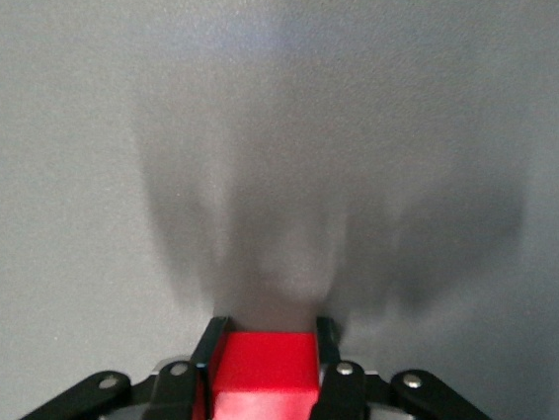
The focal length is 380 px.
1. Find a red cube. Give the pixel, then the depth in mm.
[266, 377], 129 mm
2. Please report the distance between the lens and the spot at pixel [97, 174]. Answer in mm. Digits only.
145
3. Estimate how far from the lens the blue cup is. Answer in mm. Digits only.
Not found
